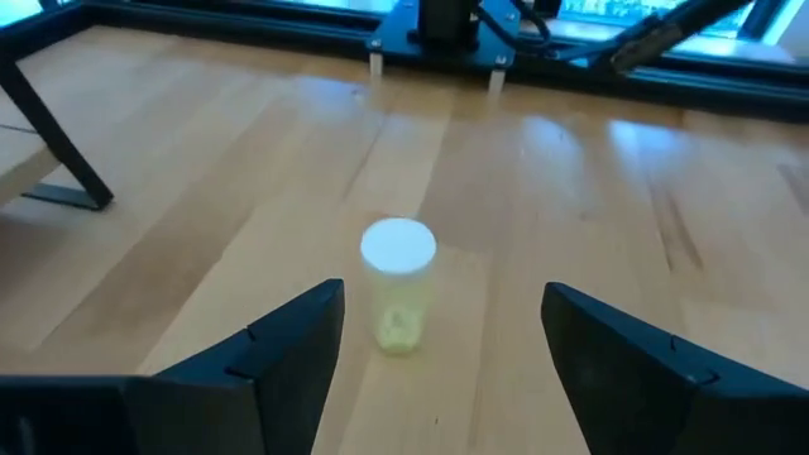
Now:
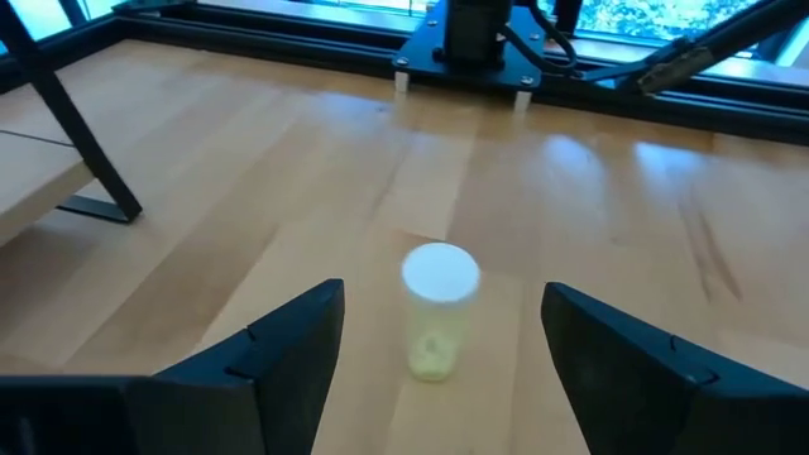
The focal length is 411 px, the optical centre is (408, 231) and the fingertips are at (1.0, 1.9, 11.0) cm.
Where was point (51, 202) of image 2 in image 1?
[15, 190]
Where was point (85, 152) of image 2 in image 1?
[49, 138]
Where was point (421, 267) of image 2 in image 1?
[378, 241]
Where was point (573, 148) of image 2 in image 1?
[547, 127]
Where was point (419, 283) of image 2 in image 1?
[377, 257]
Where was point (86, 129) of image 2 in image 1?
[49, 115]
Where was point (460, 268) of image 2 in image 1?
[418, 241]
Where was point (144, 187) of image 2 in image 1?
[114, 174]
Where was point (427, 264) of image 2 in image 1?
[385, 238]
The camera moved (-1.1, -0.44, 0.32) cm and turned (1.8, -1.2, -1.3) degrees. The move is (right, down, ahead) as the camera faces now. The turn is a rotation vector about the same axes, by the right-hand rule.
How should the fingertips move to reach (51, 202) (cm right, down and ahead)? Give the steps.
In image 1: (15, 190)
Lens distortion: small
Without the rotation = (15, 190) rotated by (-1.8, 1.2, 1.3) degrees = (33, 195)
Shift in x = 33 - 51 = -18 px
Pixels from centre = 33 - 408 = -375 px
Depth = (focal length * move right - pixels from centre * move ahead) / shift = (411 * (-1.1) - (-375) * 0.32) / (-18) = (-452.1 - (-120)) / (-18) = -332.1 / (-18) = 18.5 cm
Right of the camera: about -16.4 cm
Down from the camera: about -1.3 cm
Offset = (right, down, depth) - fingertips = (-16.4, -1.3, 18.5) - (1.0, 1.9, 11.0) = (-17.4, -3.2, 7.5) cm
Is that point where the fingertips would close? no
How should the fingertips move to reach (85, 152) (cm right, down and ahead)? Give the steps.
In image 1: (49, 138)
Lens distortion: small
Without the rotation = (49, 138) rotated by (-1.8, 1.2, 1.3) degrees = (68, 145)
Shift in x = 68 - 85 = -17 px
Pixels from centre = 68 - 408 = -340 px
Depth = (focal length * move right - pixels from centre * move ahead) / shift = (411 * (-1.1) - (-340) * 0.32) / (-17) = (-452.1 - (-108.8)) / (-17) = -343.3 / (-17) = 20.2 cm
Right of the camera: about -16.1 cm
Down from the camera: about -3.9 cm
Offset = (right, down, depth) - fingertips = (-16.1, -3.9, 20.2) - (1.0, 1.9, 11.0) = (-17.1, -5.8, 9.2) cm
Is that point where the fingertips would close? no
